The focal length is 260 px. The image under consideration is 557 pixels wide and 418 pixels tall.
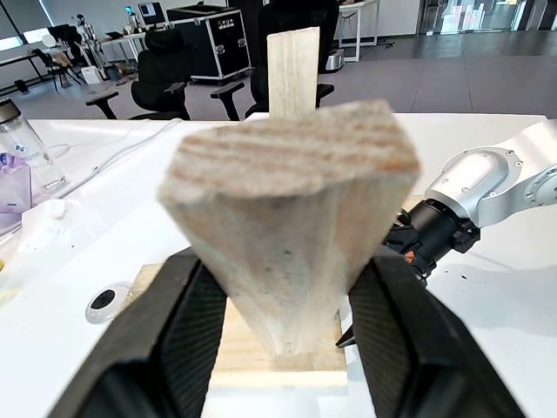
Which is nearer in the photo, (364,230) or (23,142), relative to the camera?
(364,230)

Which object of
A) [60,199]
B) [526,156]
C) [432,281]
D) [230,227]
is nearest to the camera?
[230,227]

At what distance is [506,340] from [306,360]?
182 mm

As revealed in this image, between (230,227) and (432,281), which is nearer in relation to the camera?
(230,227)

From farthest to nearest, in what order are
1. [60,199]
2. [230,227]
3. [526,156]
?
[60,199] → [526,156] → [230,227]

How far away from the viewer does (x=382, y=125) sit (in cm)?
6.0

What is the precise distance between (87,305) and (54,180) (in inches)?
15.92

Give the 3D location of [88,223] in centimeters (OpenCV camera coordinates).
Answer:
(-32.1, -0.7, 43.4)

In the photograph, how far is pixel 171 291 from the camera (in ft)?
0.202

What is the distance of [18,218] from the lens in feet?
1.509

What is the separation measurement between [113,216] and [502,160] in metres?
0.514

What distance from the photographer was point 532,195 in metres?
0.216

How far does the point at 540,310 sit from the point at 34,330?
53.0cm

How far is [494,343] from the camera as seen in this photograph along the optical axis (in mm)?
236

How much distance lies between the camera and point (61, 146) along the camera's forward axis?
2.285 feet

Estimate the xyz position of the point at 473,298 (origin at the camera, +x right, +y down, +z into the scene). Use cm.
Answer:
(19.3, 7.2, 26.9)

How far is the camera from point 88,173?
1.848 ft

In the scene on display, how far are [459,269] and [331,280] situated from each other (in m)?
0.286

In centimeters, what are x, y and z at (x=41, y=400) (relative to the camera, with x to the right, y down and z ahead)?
(-22.2, 15.7, 23.5)

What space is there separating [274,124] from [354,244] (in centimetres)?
3.5

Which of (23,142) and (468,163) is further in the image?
(23,142)

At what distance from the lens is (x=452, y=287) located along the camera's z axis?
280 mm

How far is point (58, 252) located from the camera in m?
0.390
